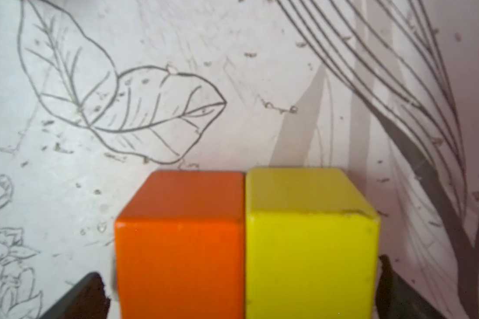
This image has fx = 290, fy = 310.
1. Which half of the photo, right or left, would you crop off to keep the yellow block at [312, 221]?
left
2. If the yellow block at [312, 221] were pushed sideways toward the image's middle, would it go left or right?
left
